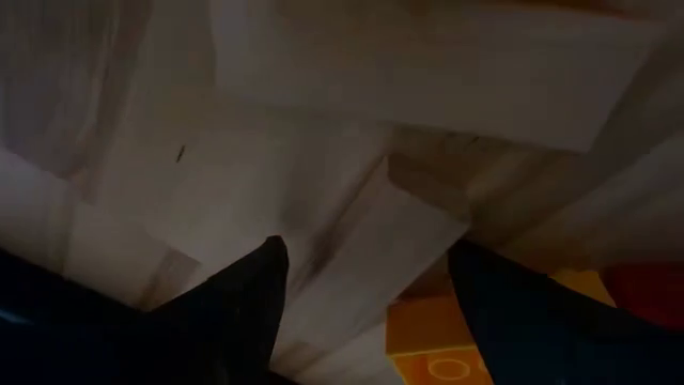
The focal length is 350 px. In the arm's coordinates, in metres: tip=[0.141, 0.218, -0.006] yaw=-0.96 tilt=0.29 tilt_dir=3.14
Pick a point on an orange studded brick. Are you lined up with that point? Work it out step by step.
Orange studded brick: at (438, 342)
Going straight down, the gripper lands at: (376, 255)
Offset right in the image ≈ 0.021 m
Offset up in the image ≈ -0.020 m
Image right, in the arm's axes = (cos(yaw), sin(yaw)) = (cos(-0.96), sin(-0.96)) = (0.574, -0.819)
Image up, in the arm's axes = (-sin(yaw), cos(yaw)) = (0.819, 0.574)
Move = offset right · image right + offset up · image up = 0.021 · (0.574, -0.819) + (-0.020) · (0.819, 0.574) = (-0.004, -0.029) m
Goal = tip + move = (0.141, 0.218) + (-0.004, -0.029) = (0.137, 0.189) m
Distance to move = √((-0.004)² + (-0.029)²) = 0.029 m
Lined up (within 0.02 m)? 0.029 ≥ 0.02, so no
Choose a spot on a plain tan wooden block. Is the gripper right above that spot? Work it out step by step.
Plain tan wooden block: at (368, 257)
Going straight down, the gripper lands at: (376, 255)
Offset right in the image ≈ -0.003 m
Offset up in the image ≈ 0.000 m
Image right, in the arm's axes = (cos(yaw), sin(yaw)) = (cos(-0.96), sin(-0.96)) = (0.574, -0.819)
Image up, in the arm's axes = (-sin(yaw), cos(yaw)) = (0.819, 0.574)
Move = offset right · image right + offset up · image up = -0.003 · (0.574, -0.819) + 0.000 · (0.819, 0.574) = (-0.002, 0.002) m
Goal = tip + move = (0.141, 0.218) + (-0.002, 0.002) = (0.139, 0.220) m
Distance to move = √((-0.002)² + 0.002²) = 0.003 m
Lined up (within 0.02 m)? 0.003 < 0.02, so yes
